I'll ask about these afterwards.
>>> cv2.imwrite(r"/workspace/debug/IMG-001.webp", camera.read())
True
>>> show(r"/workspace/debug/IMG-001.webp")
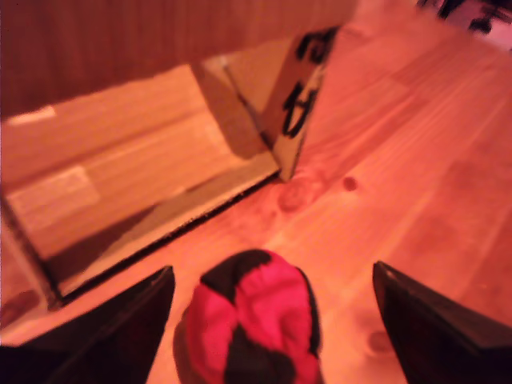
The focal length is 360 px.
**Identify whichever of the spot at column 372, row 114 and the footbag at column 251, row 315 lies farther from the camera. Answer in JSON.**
{"result": "spot at column 372, row 114"}

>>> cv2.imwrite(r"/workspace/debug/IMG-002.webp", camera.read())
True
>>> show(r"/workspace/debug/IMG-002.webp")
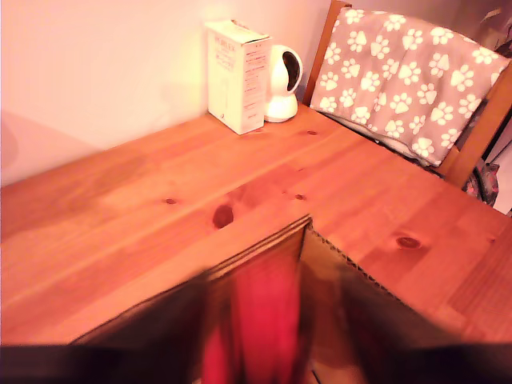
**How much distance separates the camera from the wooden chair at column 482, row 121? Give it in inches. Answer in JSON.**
{"result_in": 21.1}

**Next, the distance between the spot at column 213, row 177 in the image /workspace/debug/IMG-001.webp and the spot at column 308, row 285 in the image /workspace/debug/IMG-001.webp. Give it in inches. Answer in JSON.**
{"result_in": 3.3}

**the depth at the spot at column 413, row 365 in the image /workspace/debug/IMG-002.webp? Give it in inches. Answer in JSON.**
{"result_in": 2.9}

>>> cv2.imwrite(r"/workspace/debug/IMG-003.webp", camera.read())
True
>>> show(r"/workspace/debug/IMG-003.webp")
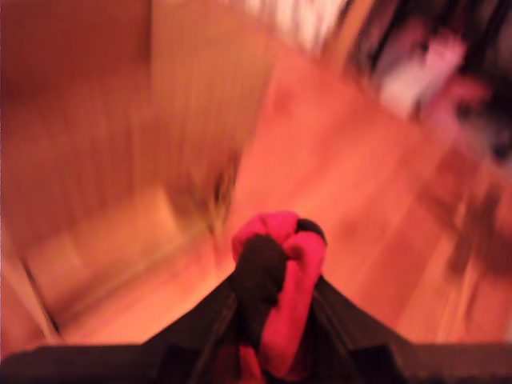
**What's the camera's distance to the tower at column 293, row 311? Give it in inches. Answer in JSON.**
{"result_in": 3.6}

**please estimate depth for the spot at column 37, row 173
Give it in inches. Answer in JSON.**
{"result_in": 5.6}

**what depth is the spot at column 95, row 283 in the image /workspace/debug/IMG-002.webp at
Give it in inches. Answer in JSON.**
{"result_in": 14.8}

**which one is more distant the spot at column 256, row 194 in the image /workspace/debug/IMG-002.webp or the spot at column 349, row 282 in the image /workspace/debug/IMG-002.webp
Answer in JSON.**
{"result": "spot at column 256, row 194 in the image /workspace/debug/IMG-002.webp"}

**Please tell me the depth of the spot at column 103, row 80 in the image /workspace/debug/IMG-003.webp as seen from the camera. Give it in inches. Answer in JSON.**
{"result_in": 10.1}

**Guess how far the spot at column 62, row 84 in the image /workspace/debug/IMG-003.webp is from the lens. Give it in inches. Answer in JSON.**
{"result_in": 9.3}

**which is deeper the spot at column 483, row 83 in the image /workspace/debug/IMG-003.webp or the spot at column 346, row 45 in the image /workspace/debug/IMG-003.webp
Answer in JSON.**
{"result": "spot at column 483, row 83 in the image /workspace/debug/IMG-003.webp"}

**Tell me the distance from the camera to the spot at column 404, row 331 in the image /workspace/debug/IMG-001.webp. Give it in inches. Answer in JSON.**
{"result_in": 4.1}

